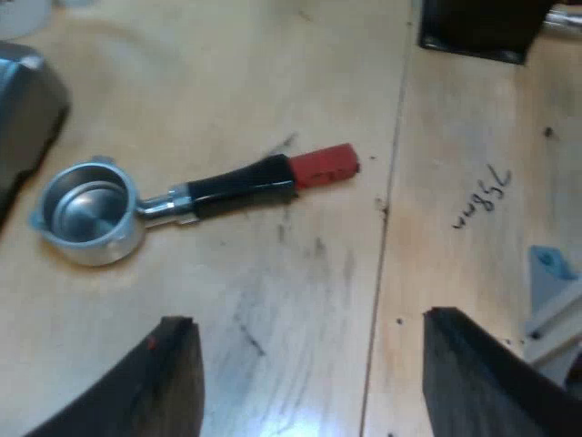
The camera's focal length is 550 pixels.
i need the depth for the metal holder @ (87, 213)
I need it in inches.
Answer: Roughly 14.0 in.
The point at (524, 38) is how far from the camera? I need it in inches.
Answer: 18.0 in or so.
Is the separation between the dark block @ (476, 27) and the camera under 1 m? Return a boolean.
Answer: True
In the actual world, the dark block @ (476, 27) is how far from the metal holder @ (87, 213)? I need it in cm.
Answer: Best guess: 33.4 cm.
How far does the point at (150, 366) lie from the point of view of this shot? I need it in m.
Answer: The depth is 0.093 m.
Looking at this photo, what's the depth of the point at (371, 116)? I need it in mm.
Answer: Maybe 433 mm.
